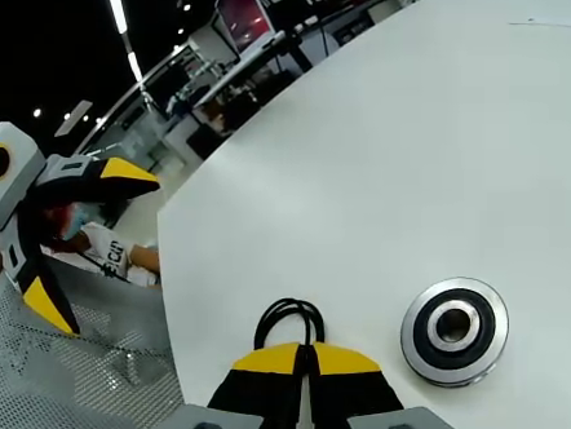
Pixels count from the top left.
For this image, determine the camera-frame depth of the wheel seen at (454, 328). 7.8 centimetres.
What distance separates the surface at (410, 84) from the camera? 25.7 centimetres.
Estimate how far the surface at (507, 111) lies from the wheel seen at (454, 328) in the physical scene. 17.0 centimetres.
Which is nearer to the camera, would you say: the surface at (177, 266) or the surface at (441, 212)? The surface at (441, 212).
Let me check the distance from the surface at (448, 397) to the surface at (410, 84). 29.4 centimetres.
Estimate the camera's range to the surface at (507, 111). 14.3 centimetres.
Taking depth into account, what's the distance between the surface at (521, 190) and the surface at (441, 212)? 5.0 centimetres.
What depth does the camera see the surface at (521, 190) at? 10.5 centimetres.
